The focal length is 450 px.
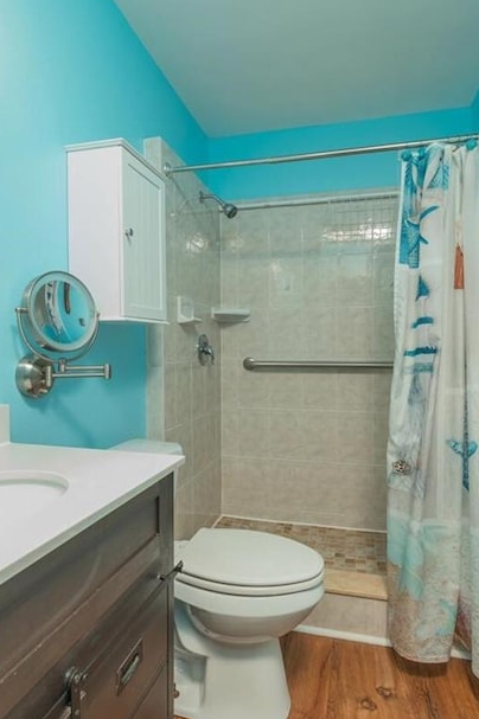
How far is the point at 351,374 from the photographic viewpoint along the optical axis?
8.26 ft

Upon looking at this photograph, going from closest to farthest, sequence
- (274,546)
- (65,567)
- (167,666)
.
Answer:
(65,567) → (167,666) → (274,546)

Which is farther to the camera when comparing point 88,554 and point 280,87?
point 280,87

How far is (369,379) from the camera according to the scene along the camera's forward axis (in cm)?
250

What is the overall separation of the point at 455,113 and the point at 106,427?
92.3 inches

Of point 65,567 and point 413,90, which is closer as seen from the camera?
point 65,567

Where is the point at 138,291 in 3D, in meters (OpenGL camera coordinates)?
(-0.32, 0.21, -1.41)

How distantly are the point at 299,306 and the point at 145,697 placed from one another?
6.63 feet

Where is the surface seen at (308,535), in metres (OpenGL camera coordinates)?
(0.37, -0.94, -2.42)

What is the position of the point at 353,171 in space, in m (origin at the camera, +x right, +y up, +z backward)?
(0.62, 1.03, -2.47)

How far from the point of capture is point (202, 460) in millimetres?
2310

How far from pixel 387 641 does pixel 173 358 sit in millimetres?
1413

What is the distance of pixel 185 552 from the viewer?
1.55m

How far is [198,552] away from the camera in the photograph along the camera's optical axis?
5.04 ft

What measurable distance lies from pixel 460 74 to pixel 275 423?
6.37 ft

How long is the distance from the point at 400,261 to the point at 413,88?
1079mm

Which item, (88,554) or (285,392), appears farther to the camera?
(285,392)

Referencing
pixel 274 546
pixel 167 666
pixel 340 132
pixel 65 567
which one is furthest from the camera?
pixel 340 132

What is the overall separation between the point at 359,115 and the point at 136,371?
184cm

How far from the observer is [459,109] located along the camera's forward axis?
7.75 feet

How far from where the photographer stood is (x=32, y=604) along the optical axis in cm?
56

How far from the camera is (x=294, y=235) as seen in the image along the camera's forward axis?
256cm

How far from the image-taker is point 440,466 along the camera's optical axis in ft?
5.28
